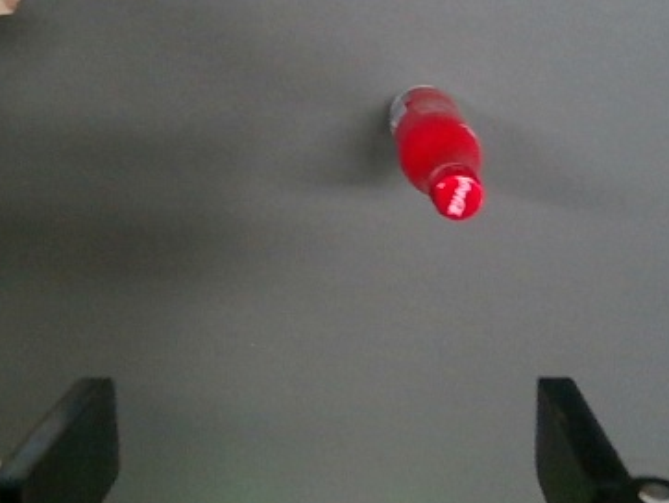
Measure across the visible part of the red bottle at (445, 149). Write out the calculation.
True size: about 5.1 cm
Edges: (405, 177), (473, 131)
Size in the image = sqrt((473 - 405)^2 + (177 - 131)^2) = 82 px
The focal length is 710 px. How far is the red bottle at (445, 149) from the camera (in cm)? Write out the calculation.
Depth = focal length * true size / size in the image = 710 * 5.1 / 82 = 44.2 cm
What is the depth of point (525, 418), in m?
0.645
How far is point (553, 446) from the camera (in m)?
0.121
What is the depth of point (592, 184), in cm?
58.8
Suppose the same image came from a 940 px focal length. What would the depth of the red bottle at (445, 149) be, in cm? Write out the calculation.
Depth = focal length * true size / size in the image = 940 * 5.1 / 82 = 58.5 cm
